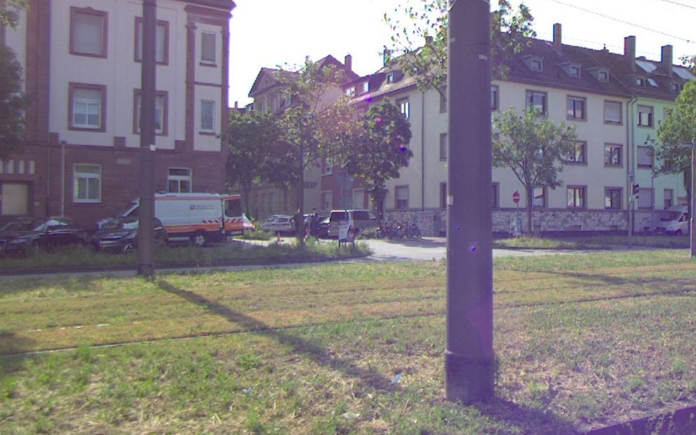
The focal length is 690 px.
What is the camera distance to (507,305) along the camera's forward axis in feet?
29.5

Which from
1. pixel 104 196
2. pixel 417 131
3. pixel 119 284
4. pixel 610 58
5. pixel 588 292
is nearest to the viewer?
pixel 588 292

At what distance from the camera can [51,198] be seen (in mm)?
33620

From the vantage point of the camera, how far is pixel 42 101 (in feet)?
108

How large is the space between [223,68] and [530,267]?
83.8ft

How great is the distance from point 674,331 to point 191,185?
31.6 m

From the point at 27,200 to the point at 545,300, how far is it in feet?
103

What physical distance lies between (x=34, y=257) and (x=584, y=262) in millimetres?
15793

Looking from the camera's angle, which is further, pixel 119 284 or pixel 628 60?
pixel 628 60

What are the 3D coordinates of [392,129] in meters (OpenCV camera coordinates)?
(2.77, -5.23, 42.22)

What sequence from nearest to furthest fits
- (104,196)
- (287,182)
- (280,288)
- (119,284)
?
1. (280,288)
2. (119,284)
3. (104,196)
4. (287,182)

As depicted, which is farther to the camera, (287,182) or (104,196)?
(287,182)

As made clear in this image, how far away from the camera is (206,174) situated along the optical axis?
36557mm

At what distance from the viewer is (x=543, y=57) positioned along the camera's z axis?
4973 centimetres

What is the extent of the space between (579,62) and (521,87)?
30.2 ft

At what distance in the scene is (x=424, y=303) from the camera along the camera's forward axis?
961 cm

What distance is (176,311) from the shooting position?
364 inches

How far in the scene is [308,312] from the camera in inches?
355

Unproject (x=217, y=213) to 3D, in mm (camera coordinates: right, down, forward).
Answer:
(-6029, -203, 33450)

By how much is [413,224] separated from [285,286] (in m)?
30.4

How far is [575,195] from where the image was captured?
1897 inches

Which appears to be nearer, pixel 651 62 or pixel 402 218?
pixel 402 218

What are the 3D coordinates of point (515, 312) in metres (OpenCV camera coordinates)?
(2.12, 1.16, 8.50)
